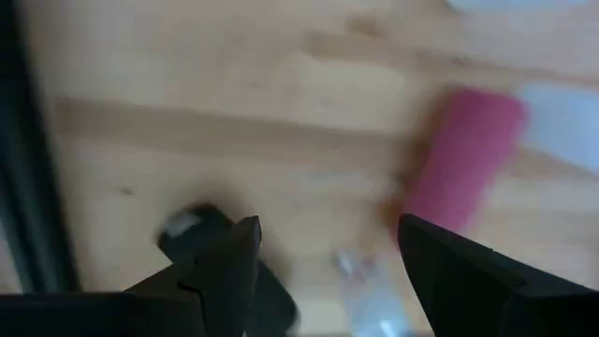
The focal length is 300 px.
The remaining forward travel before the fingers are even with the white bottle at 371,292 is 11.0 cm.
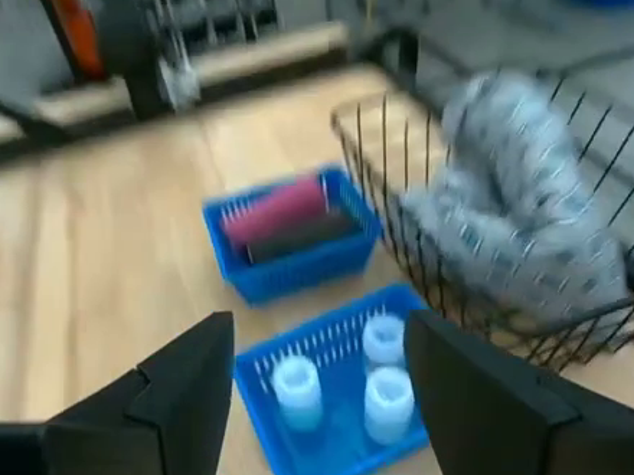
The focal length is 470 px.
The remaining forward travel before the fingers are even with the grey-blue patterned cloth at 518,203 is 22.9 cm.
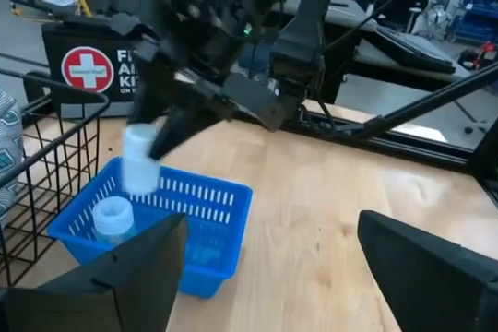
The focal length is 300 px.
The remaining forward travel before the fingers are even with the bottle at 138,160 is 13.9 cm.
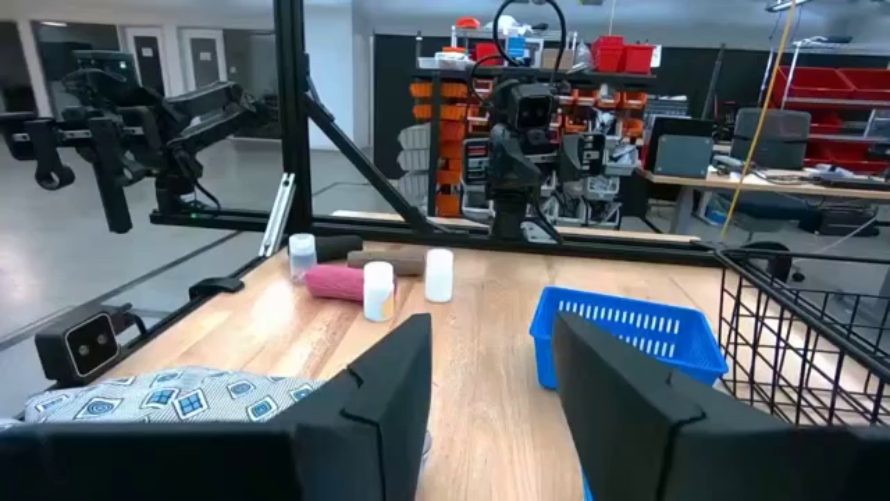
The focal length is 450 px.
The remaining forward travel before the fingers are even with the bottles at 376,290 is 35.2 cm.
